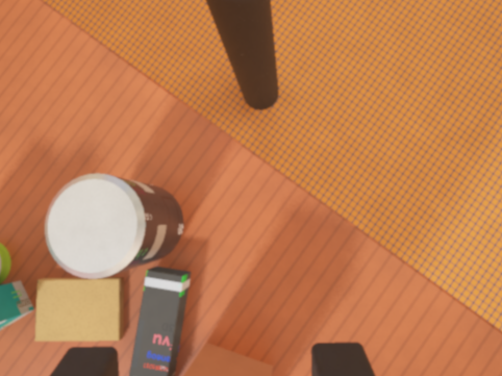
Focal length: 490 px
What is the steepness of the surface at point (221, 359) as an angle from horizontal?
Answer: 90 deg
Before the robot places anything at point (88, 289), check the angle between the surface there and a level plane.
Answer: 0 deg
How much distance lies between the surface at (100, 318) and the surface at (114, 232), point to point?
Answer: 14.2cm
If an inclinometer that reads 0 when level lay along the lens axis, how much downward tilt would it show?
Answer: 84 deg
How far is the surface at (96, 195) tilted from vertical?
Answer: 90 deg
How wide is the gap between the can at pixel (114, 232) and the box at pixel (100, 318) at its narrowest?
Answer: 1.7cm
